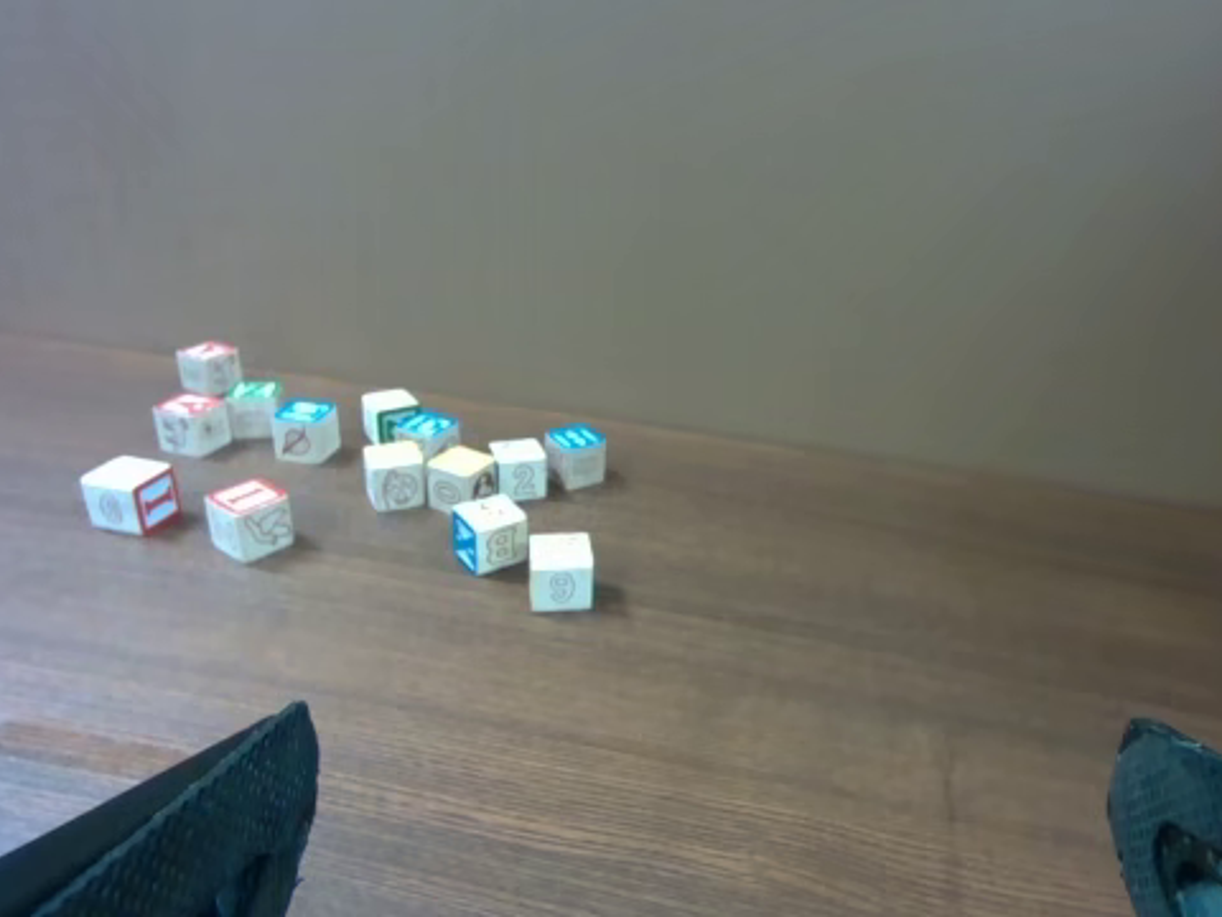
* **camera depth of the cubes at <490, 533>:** 43.0 cm.
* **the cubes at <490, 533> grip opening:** 4.0 cm.
